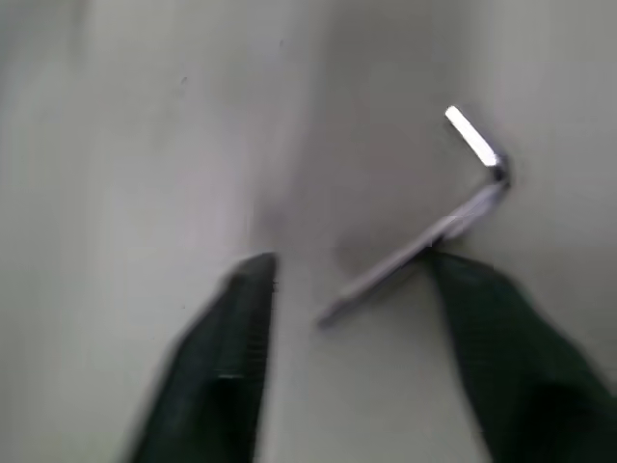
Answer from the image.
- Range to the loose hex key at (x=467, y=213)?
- 9.2 centimetres
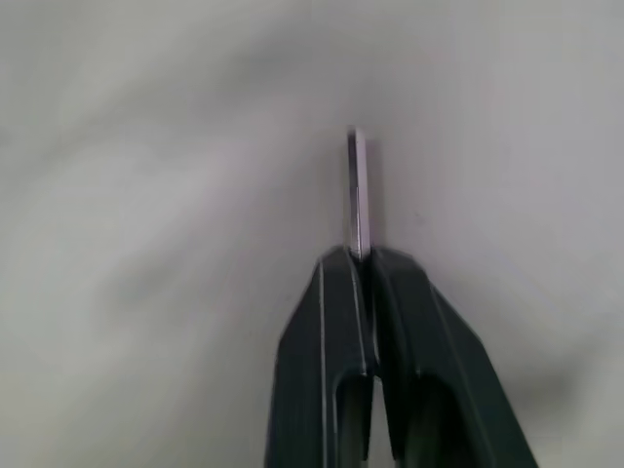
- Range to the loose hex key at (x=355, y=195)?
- 10.0 centimetres
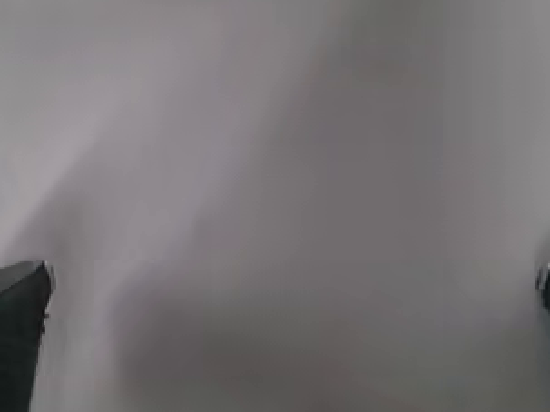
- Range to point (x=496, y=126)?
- 10.9 centimetres
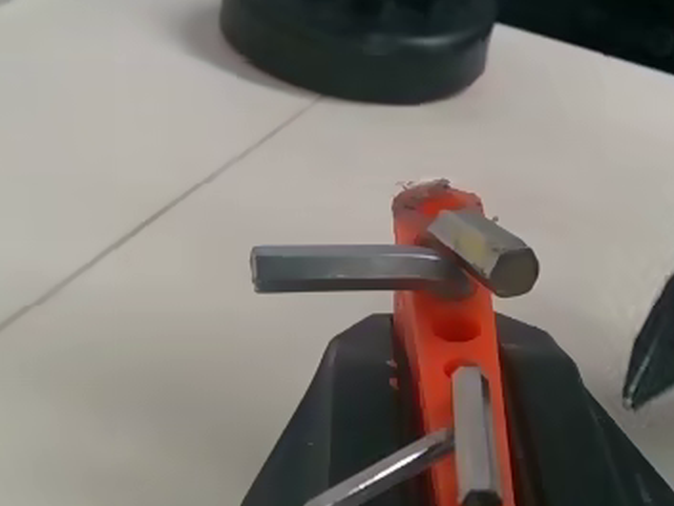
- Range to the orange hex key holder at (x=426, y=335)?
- 7.2 centimetres
